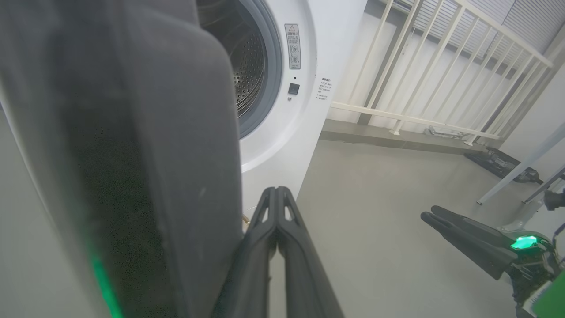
**In three-dimensional space, how far apart are the point at (401,250) and the point at (381,93), in feet? Format: JSON**
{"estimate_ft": 3.4}

**Of the point at (426,40) and the point at (401,250), which is a longer way from the camera? Format: JSON**
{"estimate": "point at (426,40)"}

**Report the depth value at the point at (416,112). Use feet. Format: JSON**
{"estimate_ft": 5.2}

**Say the depth of the point at (487,130). Use feet. Format: JSON**
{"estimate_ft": 6.0}

**If you stretched a string from the point at (426,40) straight to the point at (401,15), how long would it be, in feet? Format: JSON**
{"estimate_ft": 0.8}

**In this photo, does the point at (401,15) lie less than 7.8 feet from the point the shot was taken from? Format: JSON**
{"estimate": true}

**Estimate how far from the lens the point at (381,93) is. Use feet. Format: JSON**
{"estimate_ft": 4.8}

